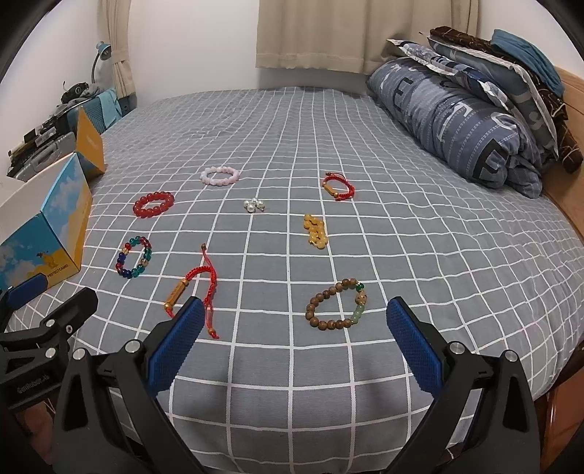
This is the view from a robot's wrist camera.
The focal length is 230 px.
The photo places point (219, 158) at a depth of four hundred sixty-nine millimetres.
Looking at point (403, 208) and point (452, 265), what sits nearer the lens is point (452, 265).
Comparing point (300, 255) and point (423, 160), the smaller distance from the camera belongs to point (300, 255).
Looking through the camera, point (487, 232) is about two hundred ninety-two millimetres away.
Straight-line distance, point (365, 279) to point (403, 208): one hundred sixty-six millimetres.
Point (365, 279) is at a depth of two hundred thirty-seven millimetres.
